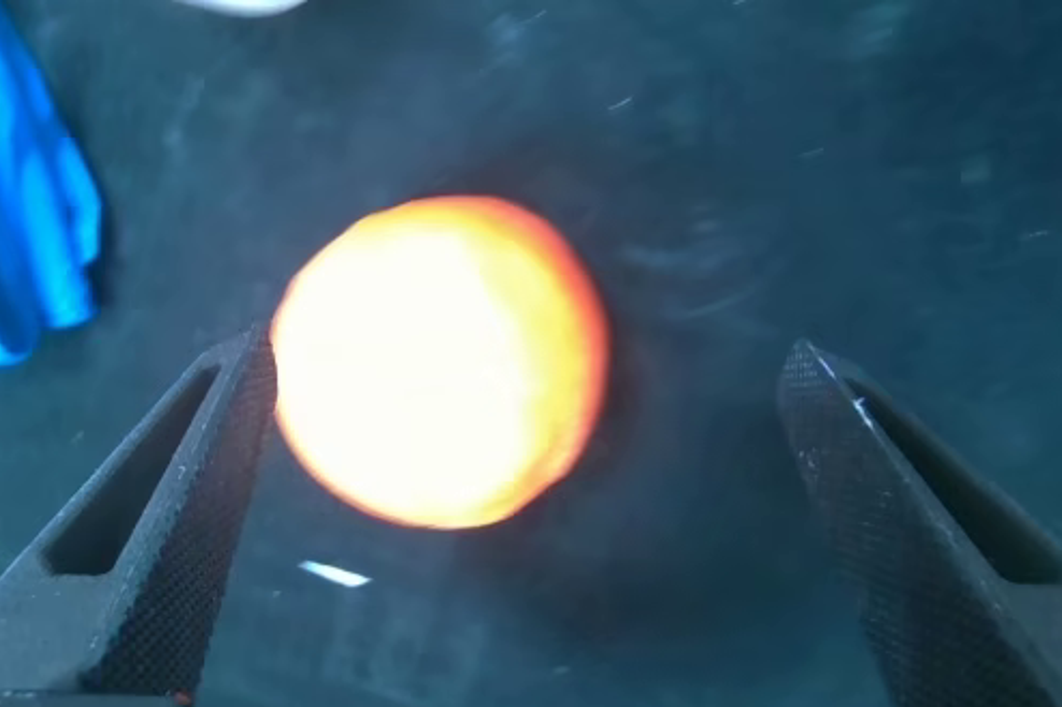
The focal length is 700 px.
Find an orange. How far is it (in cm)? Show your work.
Location: (439, 334)
Opposite edges: (431, 197), (450, 528)
Size in the image = √((450 − 431)² + (528 − 197)²) = 332 px
True size ≈ 7.0 cm
Distance from the camera = focal length × true size ÷ size in the image = 700 × 7.0 ÷ 332 = 14.8 cm
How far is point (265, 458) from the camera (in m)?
0.21
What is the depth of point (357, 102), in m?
0.17
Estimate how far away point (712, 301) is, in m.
0.17
